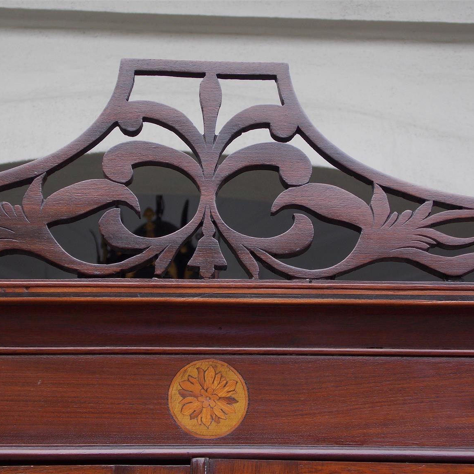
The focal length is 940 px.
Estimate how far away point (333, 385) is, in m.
0.757
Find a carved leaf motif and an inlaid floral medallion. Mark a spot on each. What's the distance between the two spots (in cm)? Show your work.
Carved leaf motif: at (86, 200), depth ≈ 78.3 cm
Inlaid floral medallion: at (208, 398), depth ≈ 75.4 cm
Offset in the image plane ≈ 19.0 cm
Depth offset = 78.3 - 75.4 = 2.9 cm
Total distance = √(offset in the image plane² + depth offset²) = √(19.0² + 2.9²) = 19.2 cm
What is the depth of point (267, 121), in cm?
81.2
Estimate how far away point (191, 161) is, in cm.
79.6
